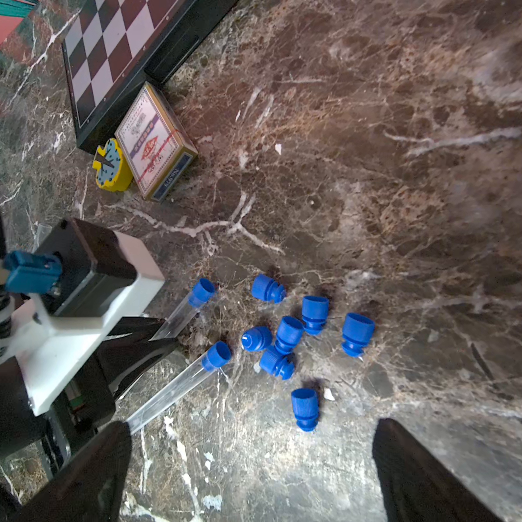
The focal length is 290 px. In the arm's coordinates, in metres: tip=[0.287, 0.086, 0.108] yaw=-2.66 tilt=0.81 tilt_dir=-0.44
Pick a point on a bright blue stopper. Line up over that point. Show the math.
Bright blue stopper: at (316, 305)
Going straight down, the gripper lands at: (337, 381)
Error right in the picture ≈ -0.006 m
Error up in the picture ≈ 0.043 m
Picture right, in the arm's axes = (cos(yaw), sin(yaw)) = (cos(-2.66), sin(-2.66)) = (-0.886, -0.463)
Picture up, in the arm's axes = (-sin(yaw), cos(yaw)) = (0.463, -0.886)
Move = error right × picture right + error up × picture up = -0.006 × (-0.886, -0.463) + 0.043 × (0.463, -0.886) = (0.025, -0.035) m
Target = tip + move = (0.287, 0.086) + (0.025, -0.035) = (0.312, 0.051) m
Distance to move = √(0.025² + (-0.035)²) = 0.043 m
Lined up to begin with (within 0.02 m)? 0.043 ≥ 0.02, so no
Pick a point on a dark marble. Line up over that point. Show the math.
Dark marble: at (429, 167)
Going straight down, the gripper lands at: (337, 381)
Error right in the picture ≈ 0.056 m
Error up in the picture ≈ 0.111 m
Picture right, in the arm's axes = (cos(yaw), sin(yaw)) = (cos(-2.66), sin(-2.66)) = (-0.886, -0.463)
Picture up, in the arm's axes = (-sin(yaw), cos(yaw)) = (0.463, -0.886)
Move = error right × picture right + error up × picture up = 0.056 × (-0.886, -0.463) + 0.111 × (0.463, -0.886) = (0.002, -0.124) m
Target = tip + move = (0.287, 0.086) + (0.002, -0.124) = (0.289, -0.038) m
Distance to move = √(0.002² + (-0.124)²) = 0.124 m
Lined up to begin with (within 0.02 m)? 0.124 ≥ 0.02, so no
